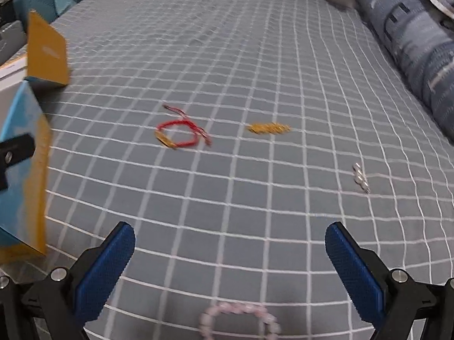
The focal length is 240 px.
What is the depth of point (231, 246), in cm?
24.6
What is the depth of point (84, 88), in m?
0.423
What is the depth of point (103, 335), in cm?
16.0
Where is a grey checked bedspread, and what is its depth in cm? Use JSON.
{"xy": [231, 218], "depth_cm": 26.7}
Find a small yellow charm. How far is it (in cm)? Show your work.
Position in the image: (257, 127)
Opposite edges: (247, 128), (290, 128)
Size in pixels = 290 - 247 = 43 px
Real size ≈ 6.9 cm
Distance = focal length × real size / size in pixels = 240 × 6.9 / 43 = 38.5 cm
